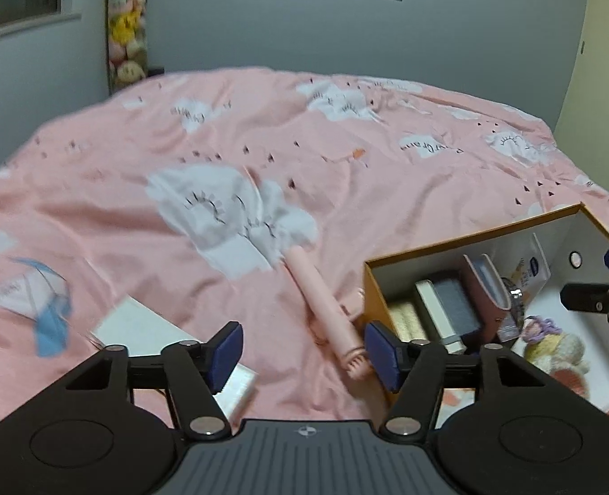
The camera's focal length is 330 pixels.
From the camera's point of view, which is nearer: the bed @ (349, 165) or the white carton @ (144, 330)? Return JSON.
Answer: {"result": "white carton"}
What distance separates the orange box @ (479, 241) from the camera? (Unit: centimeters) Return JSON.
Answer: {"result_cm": 29}
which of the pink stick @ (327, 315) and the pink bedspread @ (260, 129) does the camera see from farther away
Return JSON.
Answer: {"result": "pink bedspread"}
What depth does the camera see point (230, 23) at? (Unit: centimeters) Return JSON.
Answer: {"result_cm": 172}
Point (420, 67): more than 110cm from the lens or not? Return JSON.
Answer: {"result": true}
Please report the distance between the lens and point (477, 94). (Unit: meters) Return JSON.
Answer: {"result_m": 1.98}
